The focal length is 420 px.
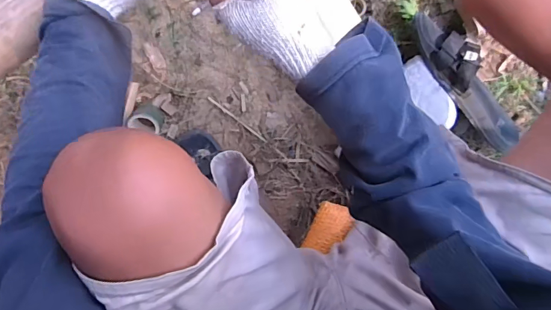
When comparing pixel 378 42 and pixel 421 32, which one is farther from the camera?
pixel 421 32

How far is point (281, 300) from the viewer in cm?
45.0

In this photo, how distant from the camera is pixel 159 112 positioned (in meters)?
0.743

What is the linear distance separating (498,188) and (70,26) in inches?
18.84

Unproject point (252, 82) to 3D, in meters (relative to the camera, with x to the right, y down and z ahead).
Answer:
(-0.038, -0.127, 0.737)

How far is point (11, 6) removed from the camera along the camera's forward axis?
1.533 ft

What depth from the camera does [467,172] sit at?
49.9 cm

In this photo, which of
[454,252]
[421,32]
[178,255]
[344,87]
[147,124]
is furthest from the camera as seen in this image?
[147,124]

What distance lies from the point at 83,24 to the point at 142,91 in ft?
1.092

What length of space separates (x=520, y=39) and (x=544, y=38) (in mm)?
25

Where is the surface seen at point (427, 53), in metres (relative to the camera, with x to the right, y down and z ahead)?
(0.238, -0.158, 0.644)

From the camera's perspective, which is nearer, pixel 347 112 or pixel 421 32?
pixel 347 112

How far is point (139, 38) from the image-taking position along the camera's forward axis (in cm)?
72.5

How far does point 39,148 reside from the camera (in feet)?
1.208

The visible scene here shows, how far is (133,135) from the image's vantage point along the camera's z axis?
11.55 inches

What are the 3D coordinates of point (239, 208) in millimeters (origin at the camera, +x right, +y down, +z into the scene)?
(-30, 45, 354)

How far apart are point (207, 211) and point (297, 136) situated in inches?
17.60

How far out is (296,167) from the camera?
0.764 m

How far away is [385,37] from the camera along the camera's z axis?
1.286ft

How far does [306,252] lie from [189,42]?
0.403 metres

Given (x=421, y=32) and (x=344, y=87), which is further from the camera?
(x=421, y=32)

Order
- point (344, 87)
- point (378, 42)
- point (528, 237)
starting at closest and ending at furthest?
1. point (344, 87)
2. point (378, 42)
3. point (528, 237)

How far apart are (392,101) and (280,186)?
1.439 feet
